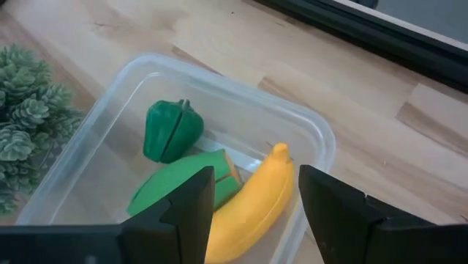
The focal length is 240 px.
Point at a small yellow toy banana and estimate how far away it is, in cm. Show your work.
Pixel: (244, 218)
Edge pixels: (236, 195), (270, 225)
Apparent size = sqrt((270 - 236)^2 + (225 - 195)^2) = 45 px
Real size ≈ 3.2 cm
Distance from the camera = focal length * real size / apparent size = 240 * 3.2 / 45 = 17.1 cm
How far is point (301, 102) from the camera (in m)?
0.220
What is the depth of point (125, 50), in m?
0.288
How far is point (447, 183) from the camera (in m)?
0.177
